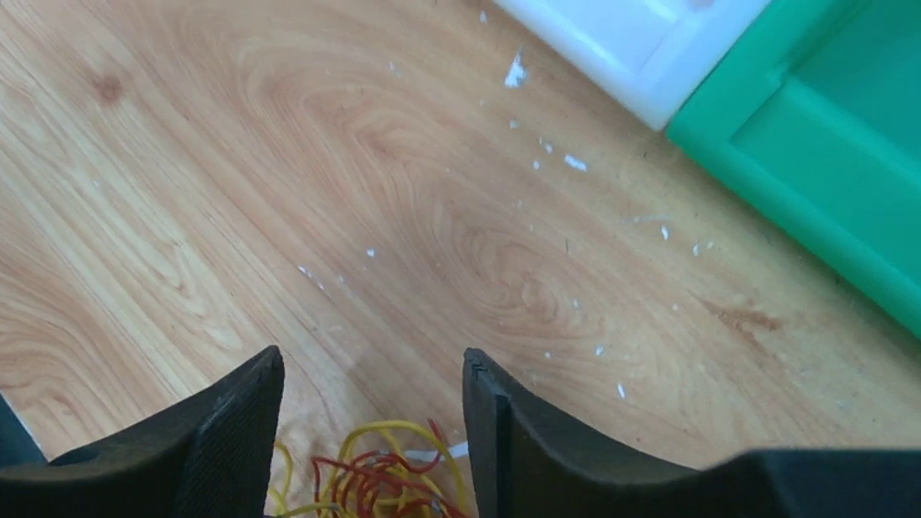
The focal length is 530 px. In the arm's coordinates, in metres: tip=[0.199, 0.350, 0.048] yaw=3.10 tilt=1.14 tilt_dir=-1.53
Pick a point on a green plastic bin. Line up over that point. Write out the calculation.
Green plastic bin: at (798, 123)
Where the gripper would land: (395, 376)
Error right in the picture ~ 0.112 m
Error up in the picture ~ 0.057 m
Picture right, in the arm's axes = (cos(yaw), sin(yaw)) = (cos(3.10), sin(3.10)) = (-0.999, 0.042)
Picture up, in the arm's axes = (-sin(yaw), cos(yaw)) = (-0.042, -0.999)
Move = error right * picture right + error up * picture up = 0.112 * (-0.999, 0.042) + 0.057 * (-0.042, -0.999) = (-0.114, -0.052) m
Goal = tip + move = (0.199, 0.350) + (-0.114, -0.052) = (0.085, 0.298) m
Distance to move = sqrt((-0.114)**2 + (-0.052)**2) = 0.125 m
Lined up already (within 0.02 m)? 0.125 >= 0.02, so no
